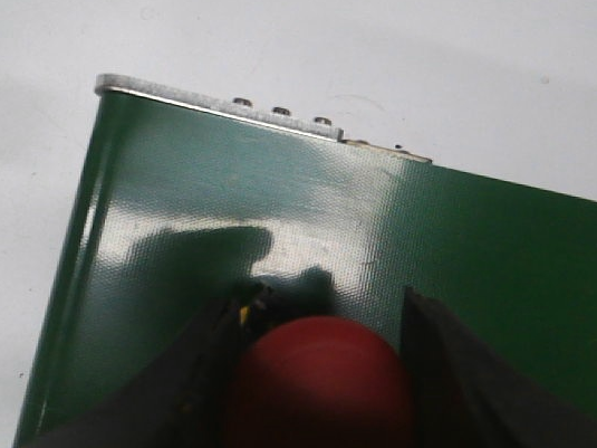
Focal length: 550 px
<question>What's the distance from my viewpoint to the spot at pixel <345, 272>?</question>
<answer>0.179 m.</answer>
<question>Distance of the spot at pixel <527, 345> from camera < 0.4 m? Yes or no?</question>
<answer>Yes.</answer>
